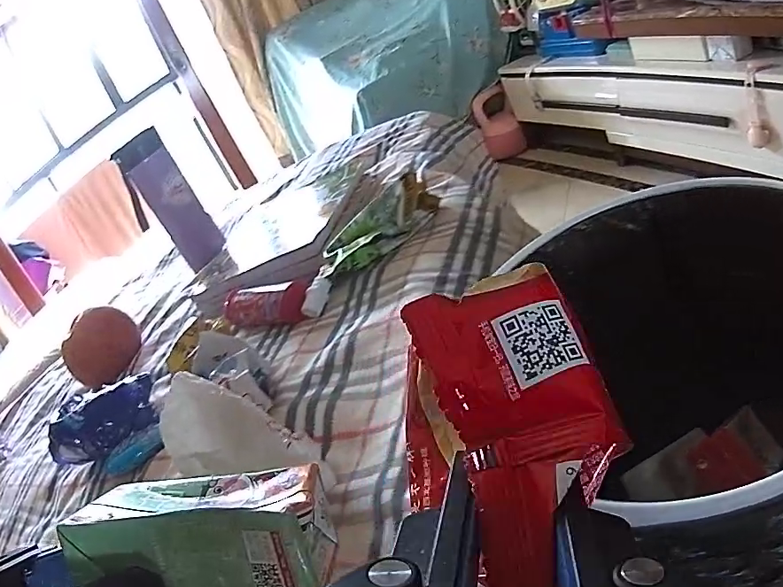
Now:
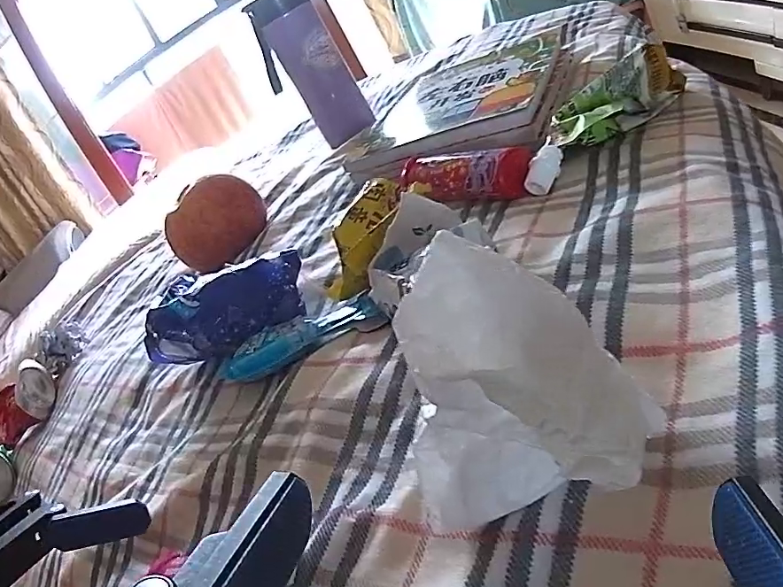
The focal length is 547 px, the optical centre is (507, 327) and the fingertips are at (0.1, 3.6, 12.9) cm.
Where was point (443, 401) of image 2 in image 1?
[183, 471]
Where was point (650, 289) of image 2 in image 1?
[357, 389]
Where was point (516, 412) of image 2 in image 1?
[220, 477]
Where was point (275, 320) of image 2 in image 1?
[136, 428]
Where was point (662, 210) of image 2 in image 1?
[378, 325]
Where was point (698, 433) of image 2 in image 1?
[359, 489]
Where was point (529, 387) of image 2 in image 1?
[228, 461]
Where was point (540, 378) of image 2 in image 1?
[236, 455]
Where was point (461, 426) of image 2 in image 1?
[188, 488]
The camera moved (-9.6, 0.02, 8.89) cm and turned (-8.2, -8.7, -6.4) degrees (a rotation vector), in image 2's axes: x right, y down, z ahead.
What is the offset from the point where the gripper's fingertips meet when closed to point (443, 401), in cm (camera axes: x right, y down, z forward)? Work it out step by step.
Match in image 1: (183, 471)
Lens distortion: too large to triangulate
Depth ~ 14.0 cm
Right of the camera = (x - centre x) * depth / focal length = (443 - 507) * 14.0 / 547 = -1.6 cm
Down from the camera = (y - centre y) * depth / focal length = (401 - 327) * 14.0 / 547 = 1.9 cm
Offset = (right, down, depth) - fingertips = (-1.6, 1.9, 14.0) - (0.1, 3.6, 12.9) = (-1.7, -1.7, 1.1) cm
Would the fingertips close on that exact spot? maybe
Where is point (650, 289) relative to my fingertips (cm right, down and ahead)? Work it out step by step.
Match in image 1: (357, 389)
Lens distortion: small
Corrected for the turn = (357, 389) rotated by (8.2, 8.7, 6.4) degrees = (442, 298)
Shift in x = 442 - 650 = -208 px
Pixels from centre = 442 - 507 = -65 px
Depth = (focal length * move right - pixels from centre * move ahead) / shift = (547 * (-9.6) - (-65) * 8.89) / (-208) = (-5251.2 - (-577.85)) / (-208) = -4673.35 / (-208) = 22.5 cm
Right of the camera = (x - centre x) * depth / focal length = (650 - 507) * 22.5 / 547 = 5.9 cm
Down from the camera = (y - centre y) * depth / focal length = (289 - 327) * 22.5 / 547 = -1.6 cm
Offset = (right, down, depth) - fingertips = (5.9, -1.6, 22.5) - (0.1, 3.6, 12.9) = (5.8, -5.2, 9.6) cm
Would the fingertips close on that exact spot? no
